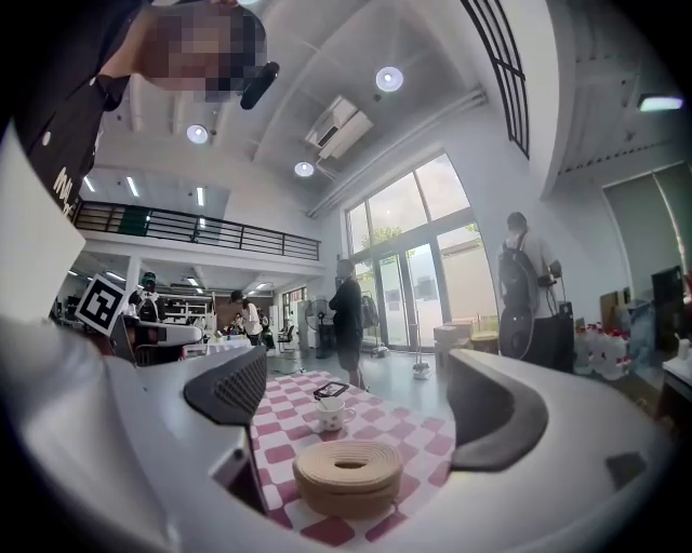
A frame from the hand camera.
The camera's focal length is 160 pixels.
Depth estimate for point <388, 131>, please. 357.5 centimetres
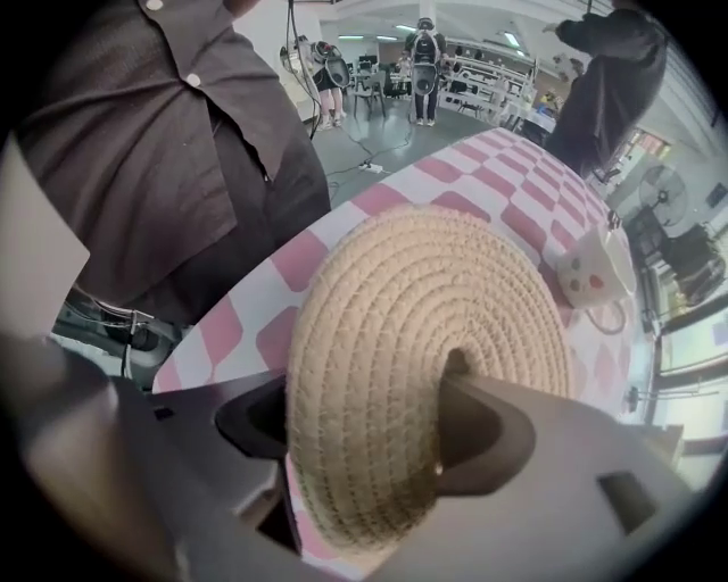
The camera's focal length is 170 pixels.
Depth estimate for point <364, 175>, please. 152.8 centimetres
